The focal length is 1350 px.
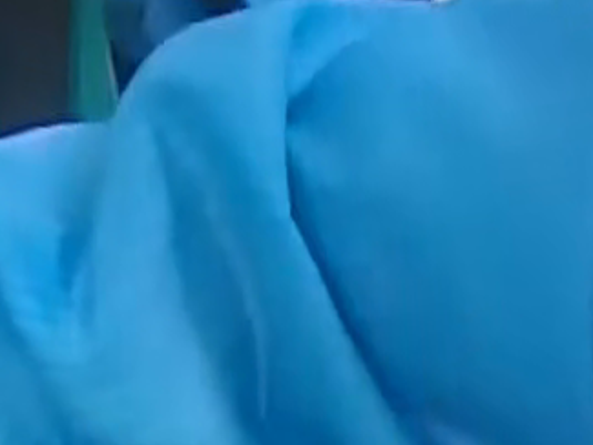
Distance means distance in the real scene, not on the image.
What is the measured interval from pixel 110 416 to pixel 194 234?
40 millimetres

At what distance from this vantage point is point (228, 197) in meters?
0.269

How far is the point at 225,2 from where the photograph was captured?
969 millimetres

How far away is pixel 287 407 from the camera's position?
0.285 metres

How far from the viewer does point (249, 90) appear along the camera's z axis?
27.6cm

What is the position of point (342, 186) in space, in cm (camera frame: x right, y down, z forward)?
(0.9, -0.7, 26.4)

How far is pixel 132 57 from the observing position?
0.943 metres

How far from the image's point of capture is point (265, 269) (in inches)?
10.62

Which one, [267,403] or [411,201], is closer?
[411,201]

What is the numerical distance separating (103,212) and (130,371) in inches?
1.34

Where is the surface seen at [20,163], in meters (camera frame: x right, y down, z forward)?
(-0.060, -0.013, 0.292)

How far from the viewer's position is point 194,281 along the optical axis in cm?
27.3

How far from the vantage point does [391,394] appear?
0.901 ft

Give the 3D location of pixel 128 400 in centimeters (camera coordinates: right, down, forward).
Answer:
(-3.3, 3.5, 26.4)

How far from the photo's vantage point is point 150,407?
0.266 meters

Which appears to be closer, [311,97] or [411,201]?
[411,201]

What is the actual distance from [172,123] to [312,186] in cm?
3.3

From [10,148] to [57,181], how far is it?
2.2 centimetres

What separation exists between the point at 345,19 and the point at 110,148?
66 mm
